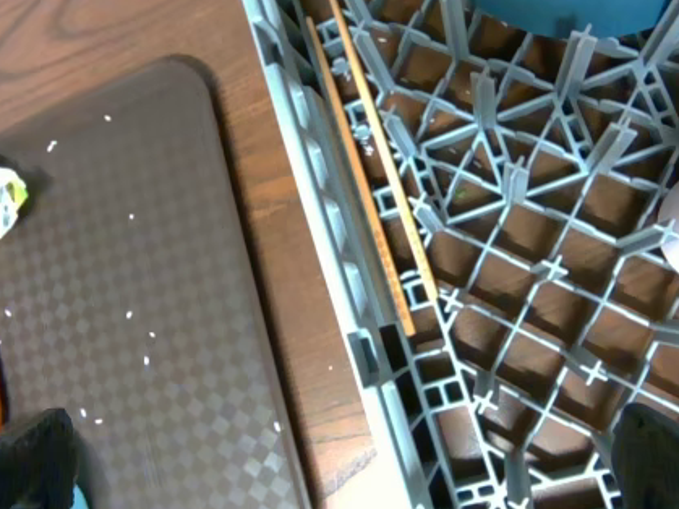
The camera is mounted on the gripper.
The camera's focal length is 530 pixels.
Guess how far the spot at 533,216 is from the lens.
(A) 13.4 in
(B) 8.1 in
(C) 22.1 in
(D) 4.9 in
A
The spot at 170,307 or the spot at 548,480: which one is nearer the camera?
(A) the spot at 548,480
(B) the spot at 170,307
A
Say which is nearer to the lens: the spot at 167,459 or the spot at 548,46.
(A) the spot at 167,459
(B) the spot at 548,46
B
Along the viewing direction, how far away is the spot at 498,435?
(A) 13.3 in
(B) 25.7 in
A
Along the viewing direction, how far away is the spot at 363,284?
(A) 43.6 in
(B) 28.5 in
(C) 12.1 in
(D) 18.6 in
C
